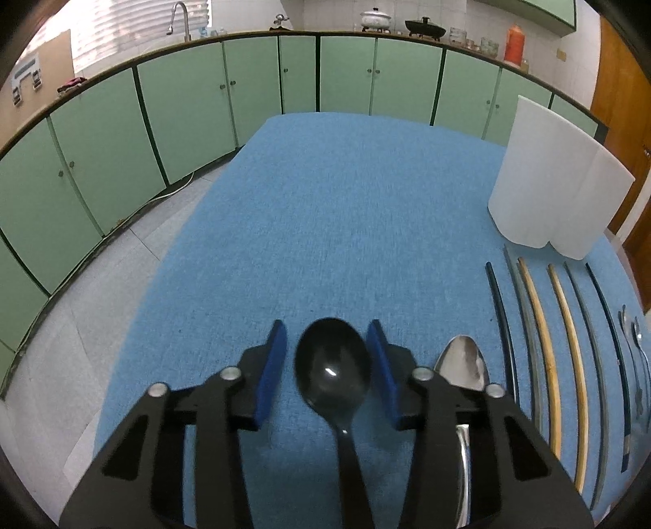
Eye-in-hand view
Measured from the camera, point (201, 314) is 14 cm away.
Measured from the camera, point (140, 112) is 72 cm away.
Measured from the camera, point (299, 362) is 11 cm away.
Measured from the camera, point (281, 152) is 27 cm away.
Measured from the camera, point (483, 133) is 124 cm away.
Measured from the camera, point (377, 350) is 10 cm away.
